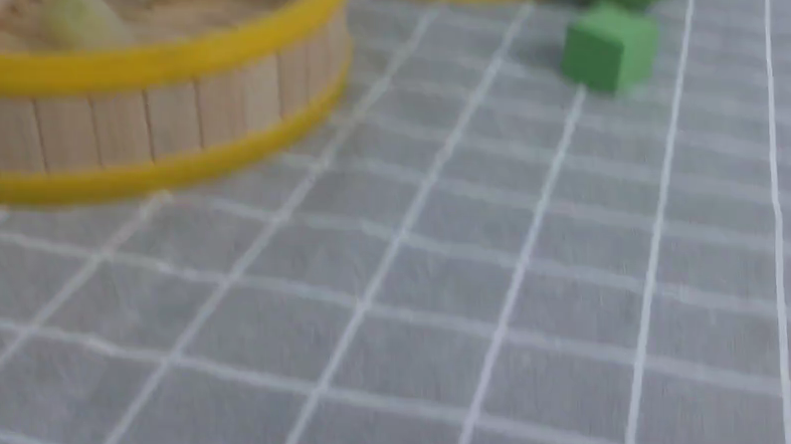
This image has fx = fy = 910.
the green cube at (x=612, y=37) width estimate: 4.8 cm.
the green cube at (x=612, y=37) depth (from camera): 46.4 cm.
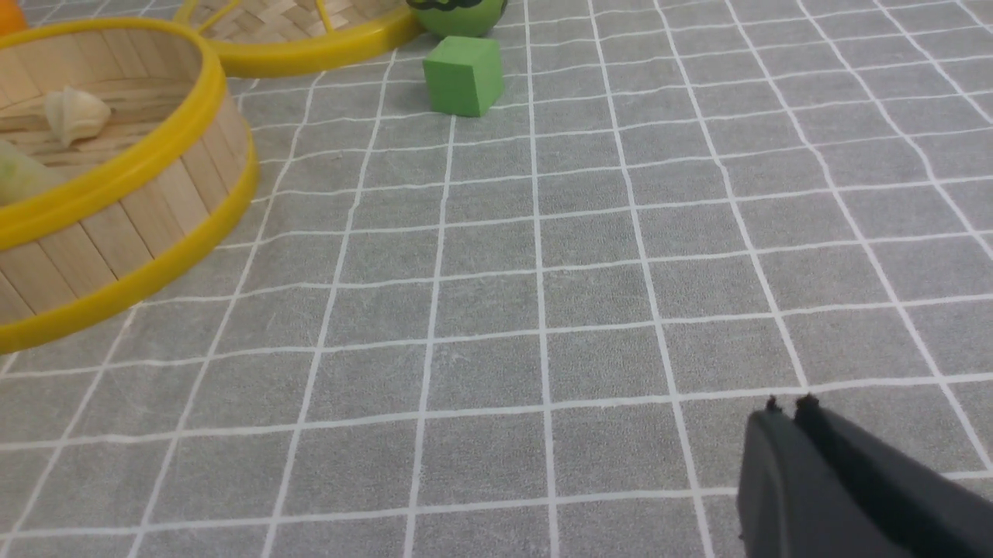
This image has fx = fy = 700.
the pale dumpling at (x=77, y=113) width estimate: 3.3 cm.
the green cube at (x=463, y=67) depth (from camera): 42.6 cm.
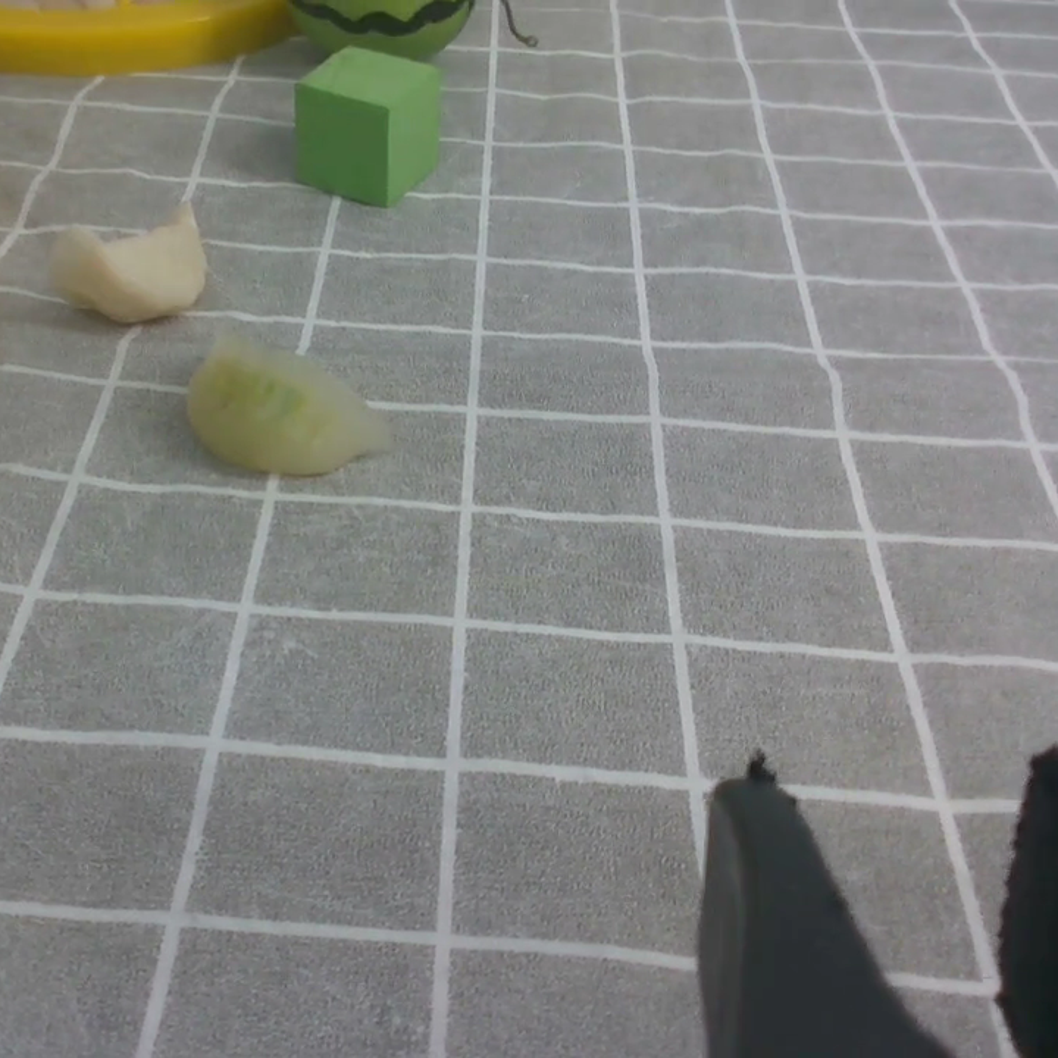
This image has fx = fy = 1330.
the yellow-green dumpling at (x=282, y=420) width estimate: 3.0 cm.
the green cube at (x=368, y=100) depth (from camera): 42.5 cm.
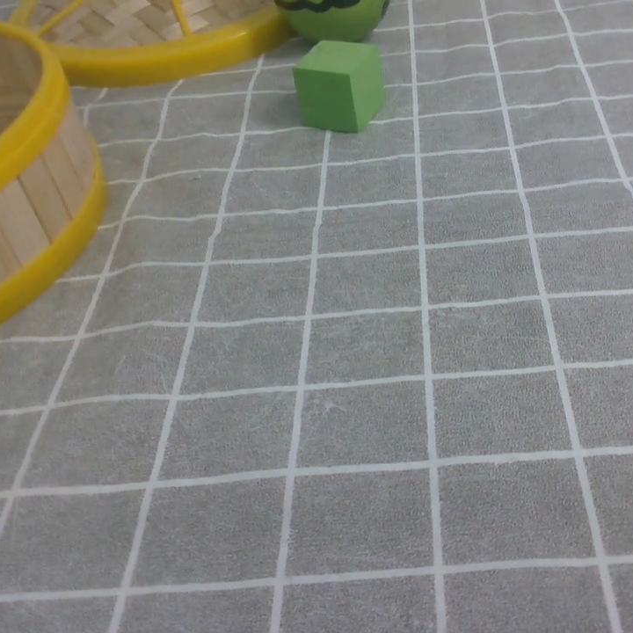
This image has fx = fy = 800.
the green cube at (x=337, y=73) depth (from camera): 42.4 cm.
